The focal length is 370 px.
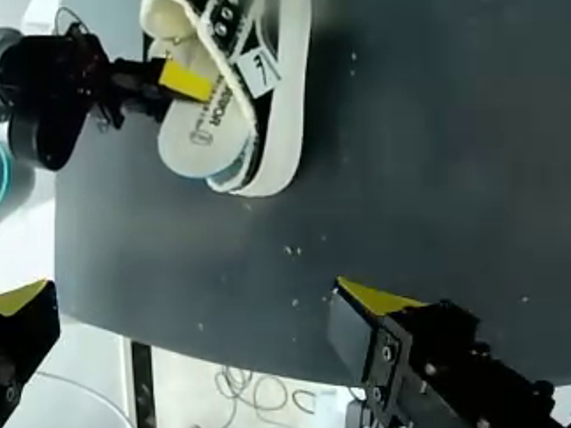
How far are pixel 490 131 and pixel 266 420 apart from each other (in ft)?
4.354

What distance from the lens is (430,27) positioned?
229mm

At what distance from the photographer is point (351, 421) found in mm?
878

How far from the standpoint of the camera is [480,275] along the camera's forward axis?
0.211m

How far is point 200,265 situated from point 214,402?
1.304 meters

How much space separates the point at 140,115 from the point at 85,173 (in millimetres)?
205

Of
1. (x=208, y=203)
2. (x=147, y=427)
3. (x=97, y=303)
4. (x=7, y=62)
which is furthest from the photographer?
(x=147, y=427)

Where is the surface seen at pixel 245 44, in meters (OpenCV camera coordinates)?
(-0.026, -0.125, 0.255)

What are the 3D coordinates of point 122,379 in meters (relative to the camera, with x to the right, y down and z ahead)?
(-0.776, 0.889, 1.658)

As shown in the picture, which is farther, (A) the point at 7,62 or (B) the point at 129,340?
(B) the point at 129,340

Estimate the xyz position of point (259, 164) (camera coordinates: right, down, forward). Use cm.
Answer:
(-1.9, -3.7, 27.5)

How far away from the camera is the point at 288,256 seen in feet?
1.003

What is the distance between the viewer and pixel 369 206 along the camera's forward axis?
26.3 centimetres

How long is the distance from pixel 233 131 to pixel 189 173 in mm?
46

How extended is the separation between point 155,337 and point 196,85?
31.2 cm

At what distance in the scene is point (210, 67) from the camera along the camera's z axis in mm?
275

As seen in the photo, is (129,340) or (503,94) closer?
(503,94)

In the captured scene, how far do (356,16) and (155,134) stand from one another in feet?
0.954

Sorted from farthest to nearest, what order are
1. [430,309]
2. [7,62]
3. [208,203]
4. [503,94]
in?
1. [208,203]
2. [7,62]
3. [503,94]
4. [430,309]

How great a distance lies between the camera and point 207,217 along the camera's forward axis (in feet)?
1.218

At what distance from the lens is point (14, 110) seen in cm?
21.8

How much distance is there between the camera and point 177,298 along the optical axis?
0.398 metres

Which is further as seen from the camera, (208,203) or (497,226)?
(208,203)
